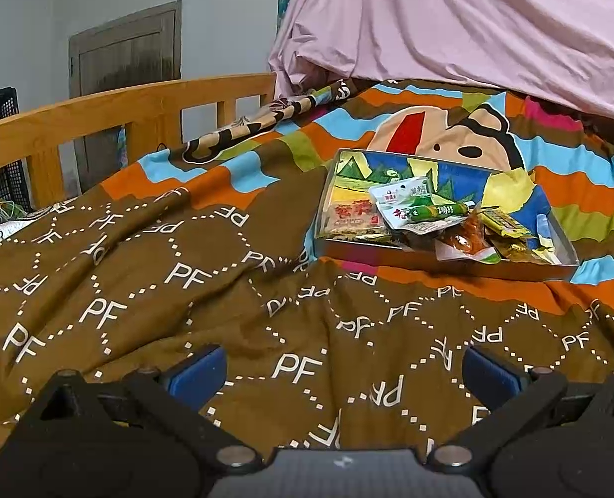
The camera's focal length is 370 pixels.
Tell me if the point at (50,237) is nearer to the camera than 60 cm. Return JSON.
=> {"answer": true}
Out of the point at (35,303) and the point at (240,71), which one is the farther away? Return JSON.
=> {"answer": "point at (240,71)"}
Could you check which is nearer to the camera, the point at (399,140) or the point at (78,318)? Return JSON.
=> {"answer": "point at (78,318)"}
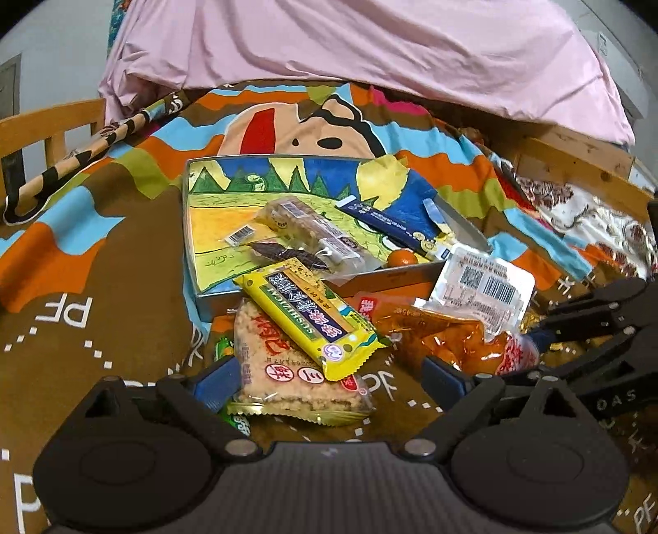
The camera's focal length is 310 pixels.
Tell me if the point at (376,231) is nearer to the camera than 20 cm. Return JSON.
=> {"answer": false}
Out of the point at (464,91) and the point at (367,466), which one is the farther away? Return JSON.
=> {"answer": "point at (464,91)"}
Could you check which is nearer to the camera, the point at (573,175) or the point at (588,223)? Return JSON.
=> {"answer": "point at (588,223)"}
